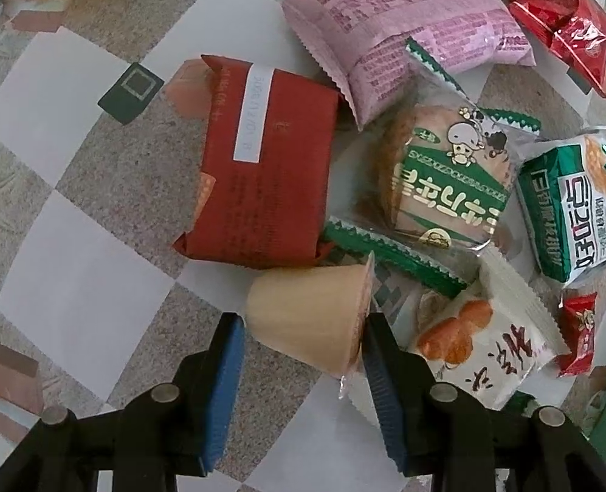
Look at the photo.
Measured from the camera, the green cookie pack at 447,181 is 11.8cm away.
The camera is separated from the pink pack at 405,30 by 11.1cm.
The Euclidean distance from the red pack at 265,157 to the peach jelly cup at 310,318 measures 5.1cm.
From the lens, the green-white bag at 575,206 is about 12.5cm away.
